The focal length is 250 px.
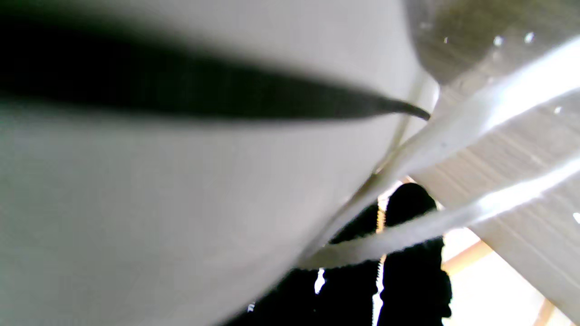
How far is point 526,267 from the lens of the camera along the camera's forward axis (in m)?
0.248

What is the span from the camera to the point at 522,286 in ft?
0.879

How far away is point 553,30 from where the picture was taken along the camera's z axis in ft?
0.291

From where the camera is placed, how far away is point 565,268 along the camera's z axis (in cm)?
19.4

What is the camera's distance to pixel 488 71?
0.409 ft

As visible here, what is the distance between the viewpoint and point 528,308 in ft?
0.858

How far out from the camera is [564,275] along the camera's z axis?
0.663 ft

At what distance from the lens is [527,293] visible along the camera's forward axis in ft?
0.869

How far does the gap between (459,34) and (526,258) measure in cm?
24.2

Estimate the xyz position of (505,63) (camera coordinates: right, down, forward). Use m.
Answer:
(0.105, -0.053, 0.114)

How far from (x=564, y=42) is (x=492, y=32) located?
0.026m

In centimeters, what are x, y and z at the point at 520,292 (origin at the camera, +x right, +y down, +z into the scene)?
(26.5, 12.9, 26.8)

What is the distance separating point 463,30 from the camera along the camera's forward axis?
11.7 cm

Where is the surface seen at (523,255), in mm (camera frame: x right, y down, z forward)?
(236, 78, 237)
